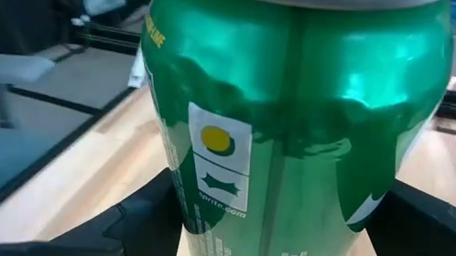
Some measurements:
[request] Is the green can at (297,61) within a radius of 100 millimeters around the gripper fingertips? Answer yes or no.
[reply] Yes.
